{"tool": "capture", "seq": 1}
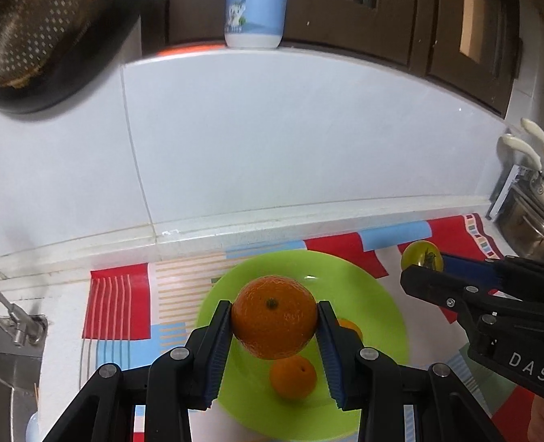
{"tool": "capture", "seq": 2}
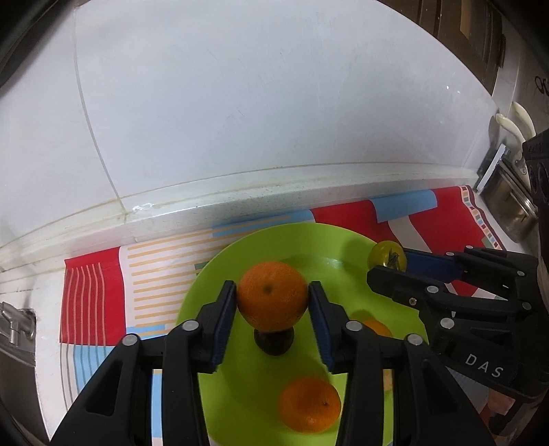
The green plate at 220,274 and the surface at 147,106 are 5.6 in apart.
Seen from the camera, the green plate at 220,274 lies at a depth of 6.5 in.
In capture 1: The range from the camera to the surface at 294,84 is 8.6 in.
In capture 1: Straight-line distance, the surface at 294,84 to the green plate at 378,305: 9.9 in.
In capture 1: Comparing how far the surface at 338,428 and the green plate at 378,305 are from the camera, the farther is the green plate at 378,305.
